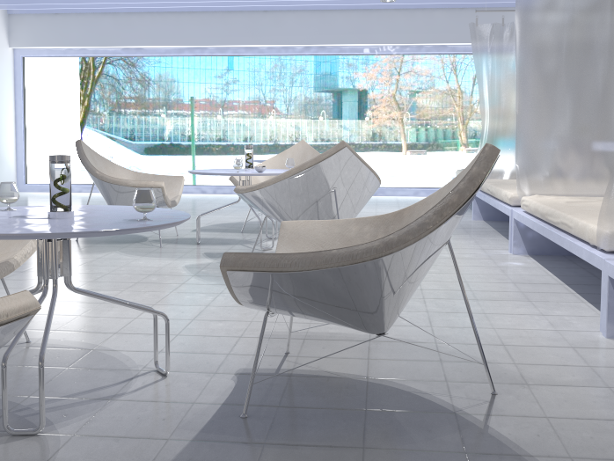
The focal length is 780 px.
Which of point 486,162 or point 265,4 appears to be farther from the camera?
point 265,4

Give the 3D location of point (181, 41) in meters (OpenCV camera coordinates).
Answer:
(-1.68, -2.53, 10.35)

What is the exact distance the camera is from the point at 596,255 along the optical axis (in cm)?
323

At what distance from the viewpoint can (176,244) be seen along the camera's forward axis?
567 cm

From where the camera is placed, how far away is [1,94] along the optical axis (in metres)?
10.4

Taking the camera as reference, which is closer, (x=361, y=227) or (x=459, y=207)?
(x=459, y=207)

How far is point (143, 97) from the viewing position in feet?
40.3

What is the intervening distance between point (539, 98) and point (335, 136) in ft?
23.0

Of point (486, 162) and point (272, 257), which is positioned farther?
point (486, 162)

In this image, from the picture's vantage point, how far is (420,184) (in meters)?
12.0

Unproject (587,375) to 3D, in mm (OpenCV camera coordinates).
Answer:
(918, 473, 2591)

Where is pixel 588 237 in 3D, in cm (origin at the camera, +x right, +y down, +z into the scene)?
(124, 3, 345)

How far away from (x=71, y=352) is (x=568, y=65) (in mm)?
3787

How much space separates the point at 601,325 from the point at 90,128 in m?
10.6

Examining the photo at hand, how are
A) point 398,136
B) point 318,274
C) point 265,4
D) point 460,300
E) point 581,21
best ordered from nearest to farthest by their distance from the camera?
point 318,274, point 460,300, point 581,21, point 265,4, point 398,136

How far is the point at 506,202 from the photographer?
228 inches

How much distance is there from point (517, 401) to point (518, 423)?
184 millimetres

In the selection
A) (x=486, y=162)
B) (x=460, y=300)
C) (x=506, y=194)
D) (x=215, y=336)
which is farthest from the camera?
(x=506, y=194)

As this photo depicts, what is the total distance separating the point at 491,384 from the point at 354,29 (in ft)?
27.3

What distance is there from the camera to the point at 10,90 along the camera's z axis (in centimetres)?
1068

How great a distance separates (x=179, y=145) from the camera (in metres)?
12.3

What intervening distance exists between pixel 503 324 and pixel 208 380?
54.4 inches

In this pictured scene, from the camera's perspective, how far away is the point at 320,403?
230 cm
